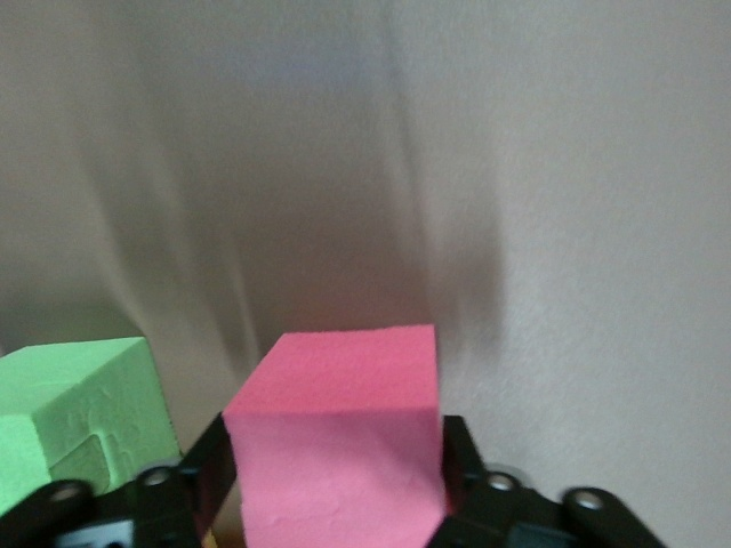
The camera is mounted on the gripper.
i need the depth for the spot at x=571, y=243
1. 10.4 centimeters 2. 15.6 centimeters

2. 15.6 centimeters

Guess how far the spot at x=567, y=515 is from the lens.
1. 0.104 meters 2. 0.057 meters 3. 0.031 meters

1. 0.104 meters

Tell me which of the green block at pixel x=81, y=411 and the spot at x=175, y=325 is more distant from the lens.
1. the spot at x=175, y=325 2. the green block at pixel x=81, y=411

1. the spot at x=175, y=325

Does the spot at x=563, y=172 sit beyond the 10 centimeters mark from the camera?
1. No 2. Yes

2. Yes

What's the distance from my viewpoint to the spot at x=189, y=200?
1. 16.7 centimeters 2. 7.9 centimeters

1. 16.7 centimeters

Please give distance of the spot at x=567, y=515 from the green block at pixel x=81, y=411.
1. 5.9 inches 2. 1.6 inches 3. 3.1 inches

1. 5.9 inches

